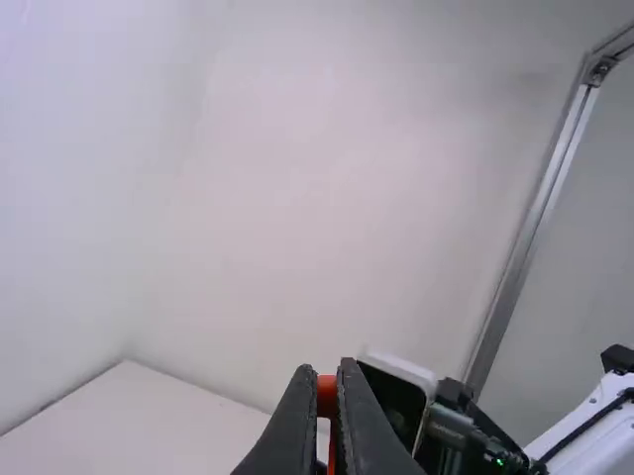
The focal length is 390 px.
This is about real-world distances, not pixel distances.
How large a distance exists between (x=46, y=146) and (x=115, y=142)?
0.144 metres

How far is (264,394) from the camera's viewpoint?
0.937m

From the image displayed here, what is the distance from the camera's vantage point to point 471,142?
871 millimetres

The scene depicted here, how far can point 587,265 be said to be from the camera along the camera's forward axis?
835 mm

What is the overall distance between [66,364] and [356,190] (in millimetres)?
689

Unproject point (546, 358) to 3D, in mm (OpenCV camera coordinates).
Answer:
(494, 263, 858)

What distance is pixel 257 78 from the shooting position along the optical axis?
882mm

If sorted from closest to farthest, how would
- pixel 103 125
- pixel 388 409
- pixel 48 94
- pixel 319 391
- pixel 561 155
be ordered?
pixel 319 391, pixel 388 409, pixel 48 94, pixel 103 125, pixel 561 155

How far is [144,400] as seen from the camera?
32.23 inches

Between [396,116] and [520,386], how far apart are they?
672mm

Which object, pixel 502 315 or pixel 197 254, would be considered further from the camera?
pixel 197 254

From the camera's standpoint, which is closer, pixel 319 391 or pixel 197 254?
pixel 319 391

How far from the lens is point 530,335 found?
2.813ft

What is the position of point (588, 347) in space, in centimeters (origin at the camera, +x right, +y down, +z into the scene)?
(58.3, 23.6, 84.8)

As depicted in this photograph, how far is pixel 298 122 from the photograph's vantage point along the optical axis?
887mm

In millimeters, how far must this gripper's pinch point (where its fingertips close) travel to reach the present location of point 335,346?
854

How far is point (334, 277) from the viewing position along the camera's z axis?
910 mm

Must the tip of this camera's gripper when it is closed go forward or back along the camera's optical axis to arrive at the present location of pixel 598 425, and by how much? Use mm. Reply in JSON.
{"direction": "forward", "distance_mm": 209}

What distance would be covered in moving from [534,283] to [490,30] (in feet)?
1.857

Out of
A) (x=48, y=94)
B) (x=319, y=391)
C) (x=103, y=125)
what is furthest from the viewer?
(x=103, y=125)

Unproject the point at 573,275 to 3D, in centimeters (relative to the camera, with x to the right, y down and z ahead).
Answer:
(54.2, 7.5, 84.0)

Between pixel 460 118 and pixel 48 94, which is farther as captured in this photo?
pixel 460 118

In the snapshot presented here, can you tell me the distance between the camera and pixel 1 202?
49.1 centimetres

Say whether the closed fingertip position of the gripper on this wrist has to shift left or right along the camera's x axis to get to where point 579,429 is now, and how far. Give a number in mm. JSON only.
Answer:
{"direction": "right", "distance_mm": 202}

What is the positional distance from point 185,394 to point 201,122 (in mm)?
635

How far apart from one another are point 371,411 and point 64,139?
2.129ft

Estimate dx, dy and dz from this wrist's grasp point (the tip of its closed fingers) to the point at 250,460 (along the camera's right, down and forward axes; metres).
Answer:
(-0.011, -0.003, -0.040)
